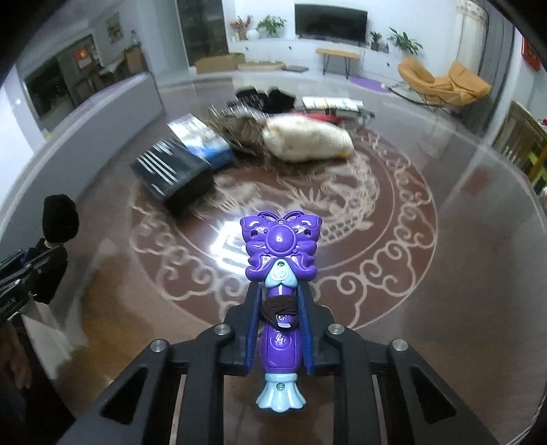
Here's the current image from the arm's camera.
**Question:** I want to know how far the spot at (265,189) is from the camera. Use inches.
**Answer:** about 8.0 in

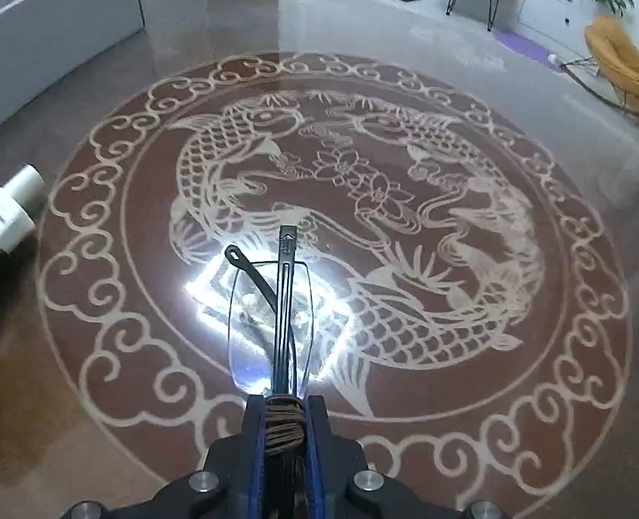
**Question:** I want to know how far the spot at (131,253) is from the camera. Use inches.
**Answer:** about 6.5 in

